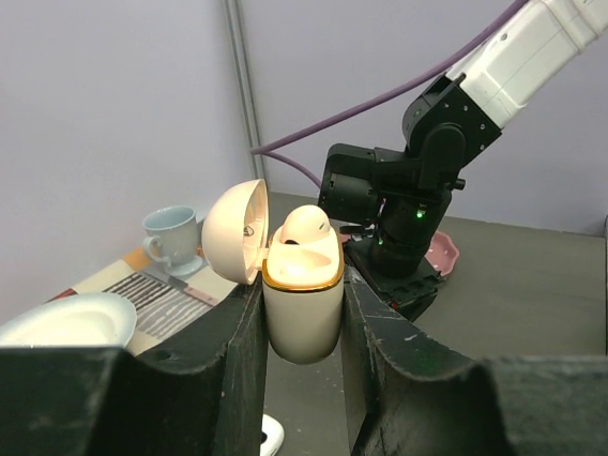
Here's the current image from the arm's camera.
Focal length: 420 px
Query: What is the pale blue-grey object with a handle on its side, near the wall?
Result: Mug
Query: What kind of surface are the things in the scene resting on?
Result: They are resting on a plain, dark grey tabletop.
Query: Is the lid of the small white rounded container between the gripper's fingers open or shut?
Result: The lid is open.
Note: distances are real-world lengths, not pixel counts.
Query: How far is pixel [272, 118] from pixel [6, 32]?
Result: Approximately 20.7 inches.
